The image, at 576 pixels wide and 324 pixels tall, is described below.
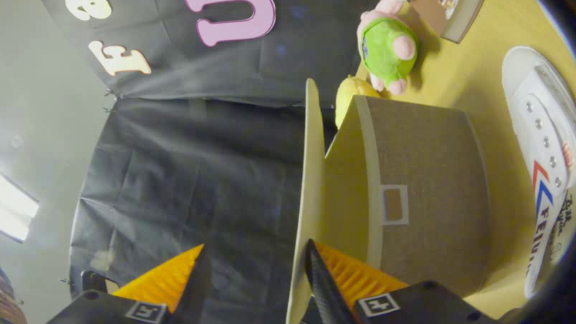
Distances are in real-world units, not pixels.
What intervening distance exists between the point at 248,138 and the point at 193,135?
0.27 metres

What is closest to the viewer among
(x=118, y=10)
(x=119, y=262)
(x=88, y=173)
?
(x=118, y=10)

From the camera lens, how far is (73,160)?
0.97 meters

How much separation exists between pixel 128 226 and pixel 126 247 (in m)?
0.11

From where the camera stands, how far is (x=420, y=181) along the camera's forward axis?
0.19 metres

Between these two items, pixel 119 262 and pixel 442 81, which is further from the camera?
pixel 119 262

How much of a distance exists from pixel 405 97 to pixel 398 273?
0.40 m

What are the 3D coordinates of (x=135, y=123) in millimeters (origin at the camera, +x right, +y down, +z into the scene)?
(-821, -238, 1067)

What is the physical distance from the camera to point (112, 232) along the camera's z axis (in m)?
0.80

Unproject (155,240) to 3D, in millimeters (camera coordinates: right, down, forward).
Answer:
(-530, 379, 796)

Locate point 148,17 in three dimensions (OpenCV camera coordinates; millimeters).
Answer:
(-534, -666, 633)

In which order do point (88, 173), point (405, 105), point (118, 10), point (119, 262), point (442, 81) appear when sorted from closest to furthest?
point (405, 105), point (442, 81), point (118, 10), point (119, 262), point (88, 173)

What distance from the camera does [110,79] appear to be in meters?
1.03

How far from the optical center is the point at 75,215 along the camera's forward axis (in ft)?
2.68

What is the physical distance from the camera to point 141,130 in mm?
1046

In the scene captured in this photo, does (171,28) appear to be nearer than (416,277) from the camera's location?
No

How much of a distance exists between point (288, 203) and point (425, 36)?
2.488ft

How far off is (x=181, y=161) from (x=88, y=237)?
0.68m

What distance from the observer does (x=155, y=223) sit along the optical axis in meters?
0.83

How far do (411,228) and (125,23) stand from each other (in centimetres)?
118.4

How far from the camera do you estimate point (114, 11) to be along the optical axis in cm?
56.9

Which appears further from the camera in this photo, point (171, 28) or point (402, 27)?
point (171, 28)

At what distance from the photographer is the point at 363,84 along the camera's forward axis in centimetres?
52.6
